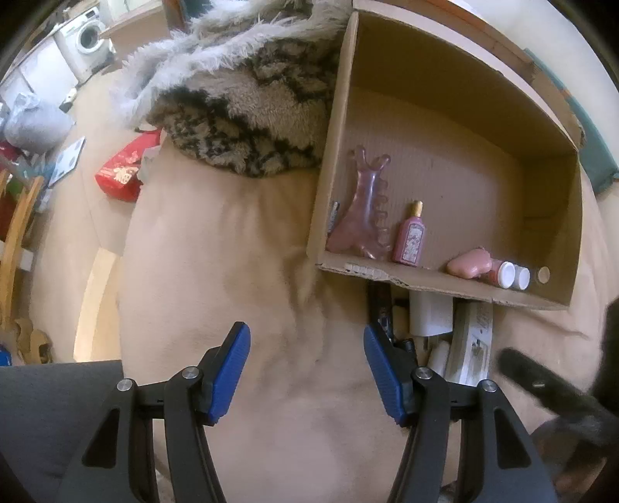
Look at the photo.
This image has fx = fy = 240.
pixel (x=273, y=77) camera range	0.15 m
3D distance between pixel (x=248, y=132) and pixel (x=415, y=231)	0.18 m
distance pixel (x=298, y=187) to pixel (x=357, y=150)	0.07 m
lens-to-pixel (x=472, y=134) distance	0.20 m
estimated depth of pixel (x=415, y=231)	0.20 m
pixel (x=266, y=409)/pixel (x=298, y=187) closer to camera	pixel (x=266, y=409)
